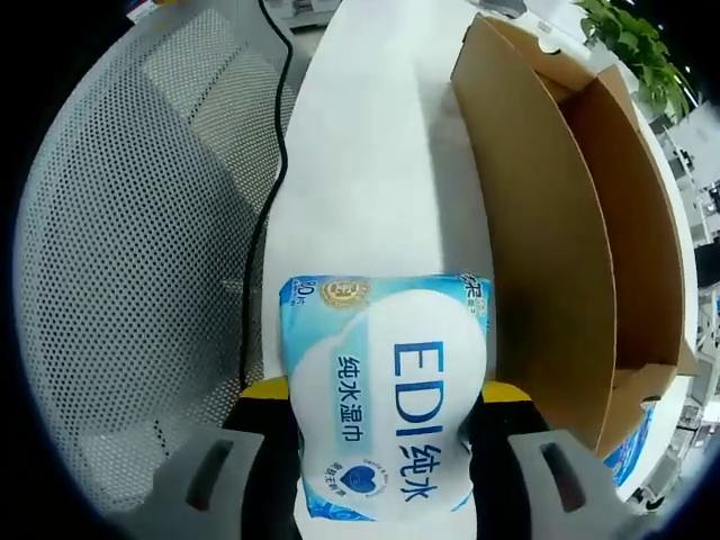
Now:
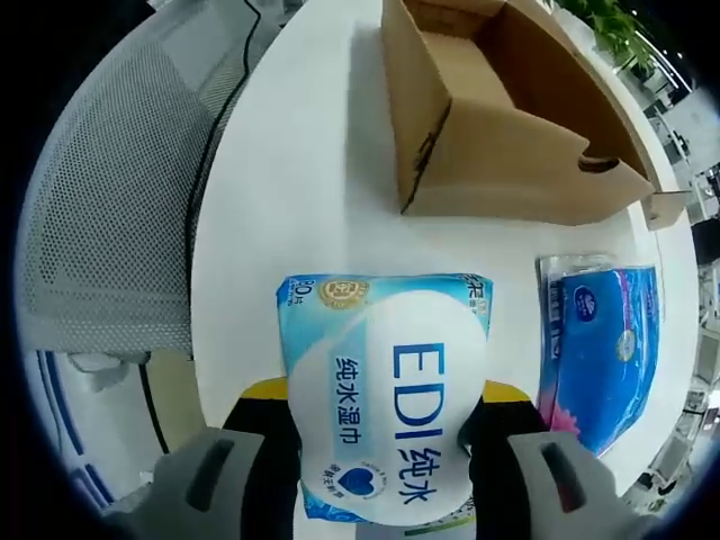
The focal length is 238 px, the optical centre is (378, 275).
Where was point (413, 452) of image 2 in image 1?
moved
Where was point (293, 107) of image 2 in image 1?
[371, 249]
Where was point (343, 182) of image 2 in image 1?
hidden
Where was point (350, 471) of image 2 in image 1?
moved
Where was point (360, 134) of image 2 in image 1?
hidden
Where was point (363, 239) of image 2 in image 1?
hidden
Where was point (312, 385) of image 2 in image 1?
moved
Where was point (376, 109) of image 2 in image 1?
[479, 269]
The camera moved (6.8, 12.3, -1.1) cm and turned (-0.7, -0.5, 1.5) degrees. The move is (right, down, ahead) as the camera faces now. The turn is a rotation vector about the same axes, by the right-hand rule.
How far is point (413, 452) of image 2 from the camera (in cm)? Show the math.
Match in image 1: it moved, so can't triangulate
Depth by eye ≈ 6.9 cm
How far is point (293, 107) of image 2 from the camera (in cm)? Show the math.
Match in image 1: (371, 249)
Lens distortion: too large to triangulate
Depth by eye ≈ 15.2 cm
